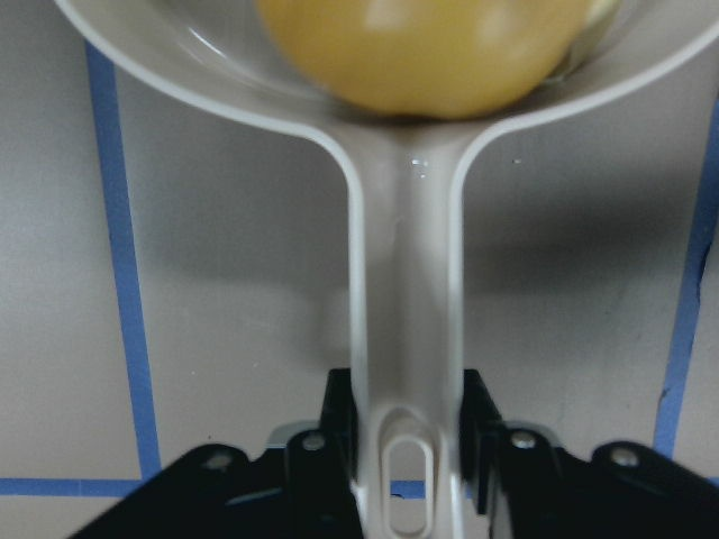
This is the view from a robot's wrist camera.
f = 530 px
Query: From where this photo was taken, how far away is the surface at <263, 283>, in millimetres? Reply in plain English.
Result: Depth: 218 millimetres.
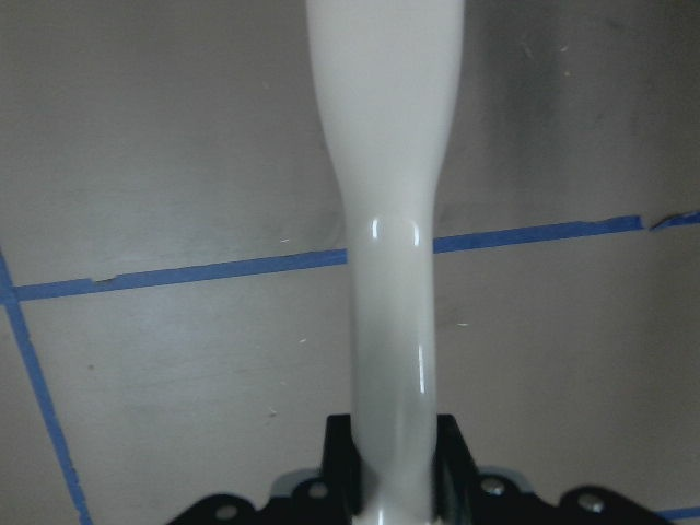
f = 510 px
Query: From where this photo was taken, how far away is the surface at <172, 98>, in millimetres? Reply in plain English.
Result: Depth: 282 millimetres.
